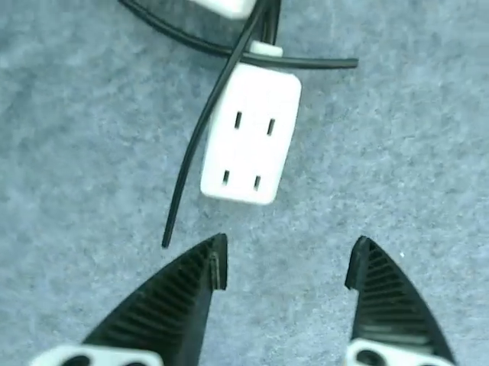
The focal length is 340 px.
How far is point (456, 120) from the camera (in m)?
0.14
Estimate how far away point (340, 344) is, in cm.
20.7
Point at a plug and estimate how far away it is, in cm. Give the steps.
Location: (252, 123)
Endpoints: (235, 200), (264, 69)
Size in pixels = √((264 - 235)² + (200 - 69)²) = 134 px
Physical size ≈ 5.0 cm
Depth = focal length × physical size / size in pixels = 340 × 5.0 / 134 = 12.7 cm
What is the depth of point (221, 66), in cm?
13.5
